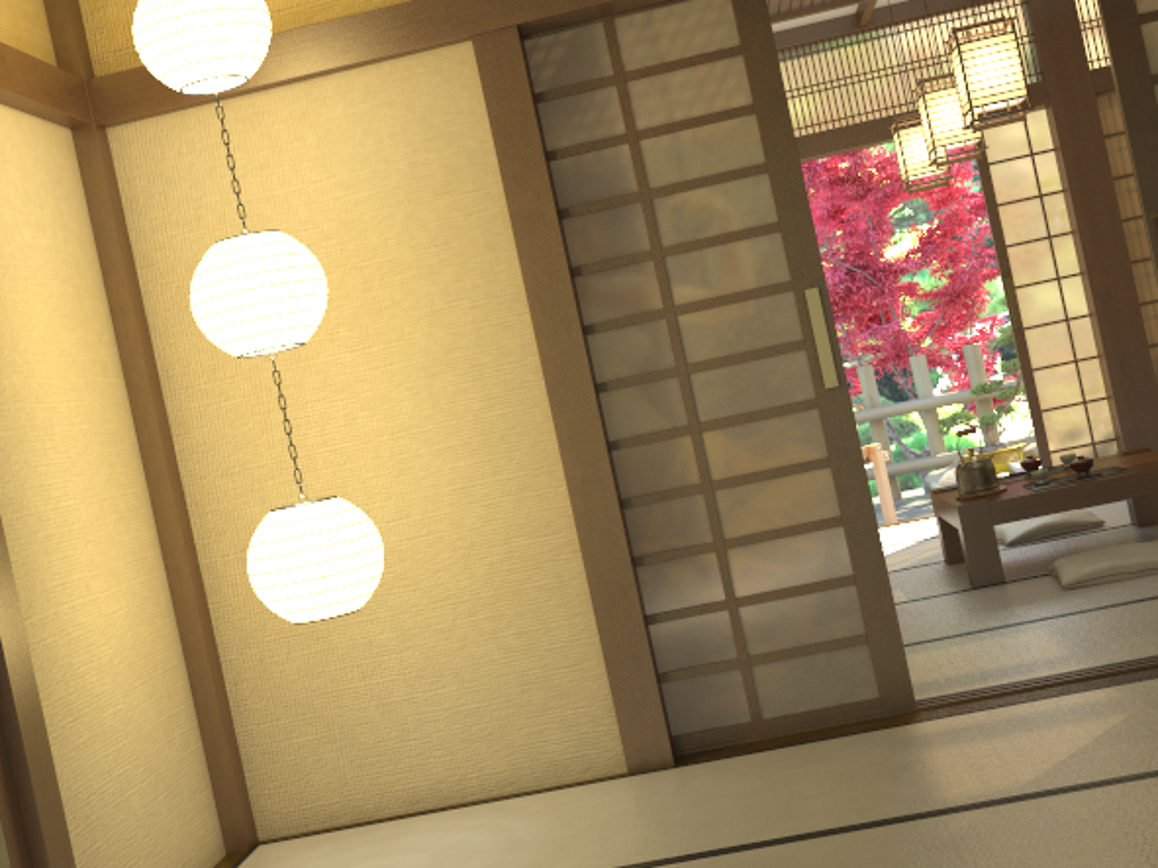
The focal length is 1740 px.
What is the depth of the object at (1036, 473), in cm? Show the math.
Edges: (1005, 474), (1075, 475)
Physical span ≈ 32.1 cm
Span in the image = √((1075 − 1005)² + (475 − 474)²) = 70 px
Distance from the camera = focal length × physical span ÷ span in the image = 1740 × 32.1 ÷ 70 = 797.9 cm
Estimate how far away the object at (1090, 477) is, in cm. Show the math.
Edges: (1024, 486), (1129, 469)
Physical span ≈ 45.2 cm
Span in the image = √((1129 − 1024)² + (486 − 469)²) = 106 px
Distance from the camera = focal length × physical span ÷ span in the image = 1740 × 45.2 ÷ 106 = 742.0 cm
